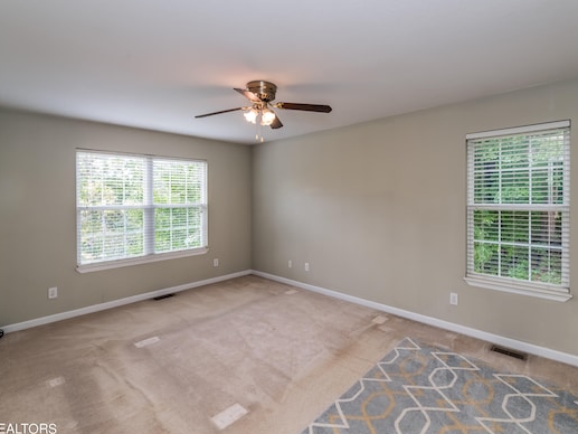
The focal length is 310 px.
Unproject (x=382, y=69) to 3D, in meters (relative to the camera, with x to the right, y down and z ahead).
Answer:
(0.75, -1.17, 2.36)

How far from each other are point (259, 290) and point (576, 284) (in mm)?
3878

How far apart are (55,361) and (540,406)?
3984 millimetres

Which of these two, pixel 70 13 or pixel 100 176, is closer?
pixel 70 13

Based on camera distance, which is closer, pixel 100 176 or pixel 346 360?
pixel 346 360

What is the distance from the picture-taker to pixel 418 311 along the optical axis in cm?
355

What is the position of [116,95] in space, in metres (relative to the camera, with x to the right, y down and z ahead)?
(-1.65, -1.18, 3.10)

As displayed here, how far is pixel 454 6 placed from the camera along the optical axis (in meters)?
1.55

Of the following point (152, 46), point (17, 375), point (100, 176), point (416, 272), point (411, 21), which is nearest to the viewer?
point (411, 21)

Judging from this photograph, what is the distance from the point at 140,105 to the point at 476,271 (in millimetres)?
4013

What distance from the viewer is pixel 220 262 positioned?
5547mm

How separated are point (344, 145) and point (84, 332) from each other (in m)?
3.85

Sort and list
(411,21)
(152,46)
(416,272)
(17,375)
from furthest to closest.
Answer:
(416,272)
(17,375)
(152,46)
(411,21)

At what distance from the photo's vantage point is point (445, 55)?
2084 mm

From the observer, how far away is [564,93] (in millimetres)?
2473

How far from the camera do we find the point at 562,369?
2442 mm

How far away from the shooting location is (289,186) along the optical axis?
5.17 m

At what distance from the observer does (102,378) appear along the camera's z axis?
268 centimetres

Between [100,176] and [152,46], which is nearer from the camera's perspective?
[152,46]

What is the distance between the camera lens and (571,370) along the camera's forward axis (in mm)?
2419

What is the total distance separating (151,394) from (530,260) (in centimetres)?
349

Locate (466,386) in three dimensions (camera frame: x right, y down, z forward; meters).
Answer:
(1.39, 1.32, 2.30)

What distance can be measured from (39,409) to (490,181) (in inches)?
166
